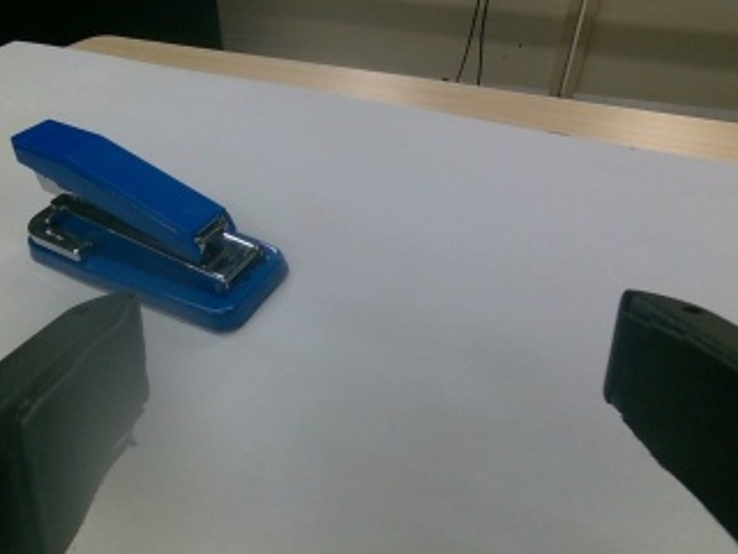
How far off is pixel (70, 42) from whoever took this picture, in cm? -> Looks like 88.5 cm.
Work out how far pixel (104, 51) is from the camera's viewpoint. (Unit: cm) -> Roughly 52.5 cm from the viewpoint.
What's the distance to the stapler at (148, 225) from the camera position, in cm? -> About 20.1 cm.
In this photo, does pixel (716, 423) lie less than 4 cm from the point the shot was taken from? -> Nope.
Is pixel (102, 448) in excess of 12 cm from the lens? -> Nope.
